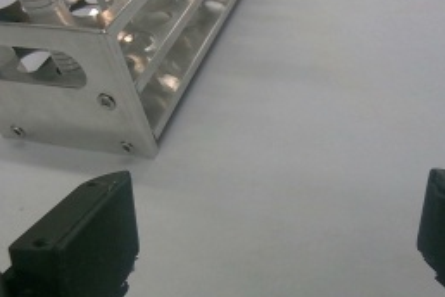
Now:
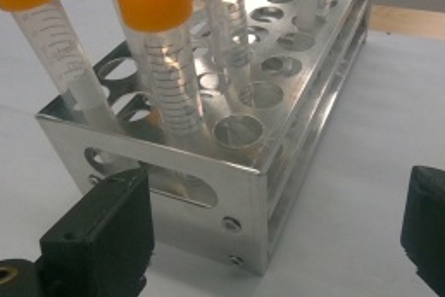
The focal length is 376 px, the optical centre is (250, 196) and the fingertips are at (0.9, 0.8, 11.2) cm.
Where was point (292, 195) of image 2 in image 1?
[179, 90]
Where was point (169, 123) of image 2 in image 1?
[27, 2]
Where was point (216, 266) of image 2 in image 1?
[110, 157]
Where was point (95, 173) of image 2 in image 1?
out of view
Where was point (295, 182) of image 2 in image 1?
[180, 75]
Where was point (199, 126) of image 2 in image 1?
[57, 6]
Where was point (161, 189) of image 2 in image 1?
[38, 78]
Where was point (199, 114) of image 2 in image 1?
out of view
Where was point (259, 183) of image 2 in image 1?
[108, 43]
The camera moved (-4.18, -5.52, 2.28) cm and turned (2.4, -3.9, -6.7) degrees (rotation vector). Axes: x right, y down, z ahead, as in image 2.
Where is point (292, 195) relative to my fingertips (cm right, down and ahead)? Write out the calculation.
Match in image 1: (179, 90)
Lens distortion: small
Without the rotation = (179, 90) rotated by (-2.4, 3.9, 6.7) degrees = (217, 102)
Shift in y = 102 − 195 = -93 px
Pixels from centre = 102 − 196 = -94 px
Depth = (focal length × move down − pixels from centre × move ahead) ÷ shift = (376 × (-5.52) − (-94) × 2.28) ÷ (-93) = (-2075.52 − (-214.32)) ÷ (-93) = -1861.2 ÷ (-93) = 20.0 cm
Right of the camera = (x − centre x) × depth ÷ focal length = (292 − 250) × 20.0 ÷ 376 = 2.2 cm
Down from the camera = (y − centre y) × depth ÷ focal length = (195 − 196) × 20.0 ÷ 376 = -0.1 cm
From the fingertips = (right, down, depth) − fingertips = (2.2, -0.1, 20.0) − (0.9, 0.8, 11.2) = (1.3, -0.9, 8.8) cm
Between the fingers? no
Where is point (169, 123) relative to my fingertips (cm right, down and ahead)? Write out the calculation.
Match in image 1: (27, 2)
Lens distortion: small
Without the rotation = (27, 2) rotated by (-2.4, 3.9, 6.7) degrees = (86, 6)
Shift in y = 6 − 123 = -117 px
Pixels from centre = 6 − 196 = -190 px
Depth = (focal length × move down − pixels from centre × move ahead) ÷ shift = (376 × (-5.52) − (-190) × 2.28) ÷ (-117) = (-2075.52 − (-433.2)) ÷ (-117) = -1642.32 ÷ (-117) = 14.0 cm
Right of the camera = (x − centre x) × depth ÷ focal length = (169 − 250) × 14.0 ÷ 376 = -3.0 cm
Down from the camera = (y − centre y) × depth ÷ focal length = (123 − 196) × 14.0 ÷ 376 = -2.7 cm
From the fingertips = (right, down, depth) − fingertips = (-3.0, -2.7, 14.0) − (0.9, 0.8, 11.2) = (-3.9, -3.5, 2.8) cm
Between the fingers? no
